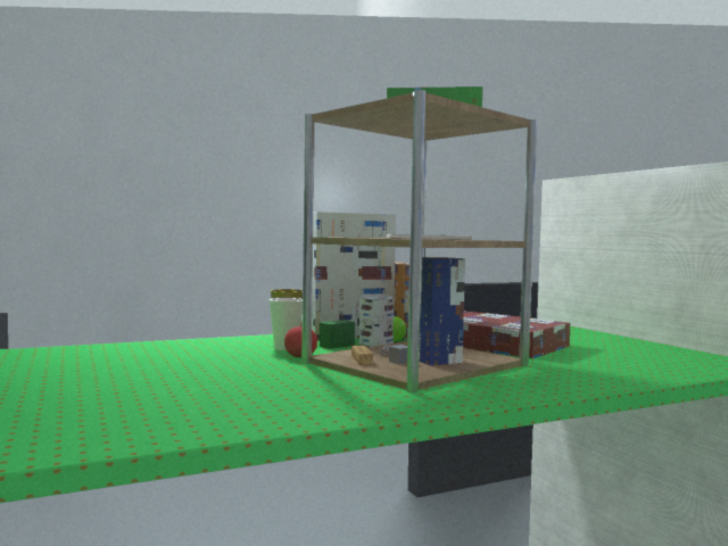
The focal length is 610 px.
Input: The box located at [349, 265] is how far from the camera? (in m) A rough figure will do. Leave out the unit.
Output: 1.4
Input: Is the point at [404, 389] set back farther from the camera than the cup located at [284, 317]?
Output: nope
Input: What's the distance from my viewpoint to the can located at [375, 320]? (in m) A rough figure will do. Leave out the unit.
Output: 1.3
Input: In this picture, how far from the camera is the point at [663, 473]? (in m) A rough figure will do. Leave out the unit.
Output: 1.5
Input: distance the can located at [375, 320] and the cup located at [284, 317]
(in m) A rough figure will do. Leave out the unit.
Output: 0.2
